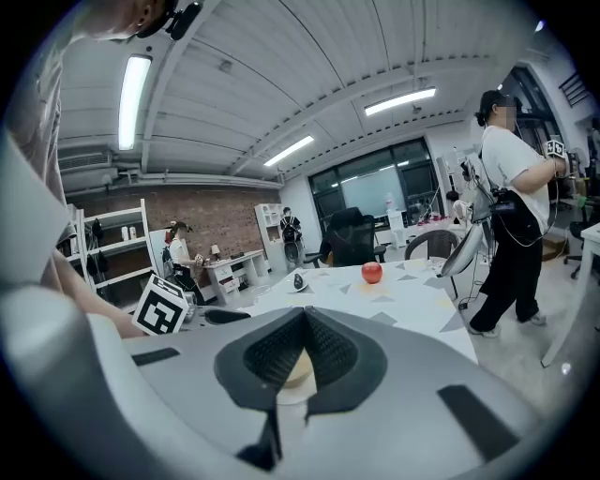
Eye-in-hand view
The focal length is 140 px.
Need depth of the point at column 208, row 132 from the camera. Use m.

Approximately 1.76 meters.

Is the separation between the point at column 185, row 304 and the camera under 0.4 meters? (Y/N)

Y.

Depth reading at the point at column 287, row 136 in m?

Approximately 2.55 meters.

Are the camera and the point at column 381, row 191 more than 2 meters apart? (Y/N)

Y.

the depth at the point at column 253, row 232 in m?

Approximately 3.75 meters.

Give the depth of the point at column 393, row 222 relative to the camera. Use m.

Approximately 2.94 meters.

Tell me the distance from the camera to the point at column 388, row 129. Use m.

Approximately 2.73 meters.

Determine the distance from the point at column 393, row 222 to the point at column 208, row 132. Use m.

Approximately 4.06 meters.

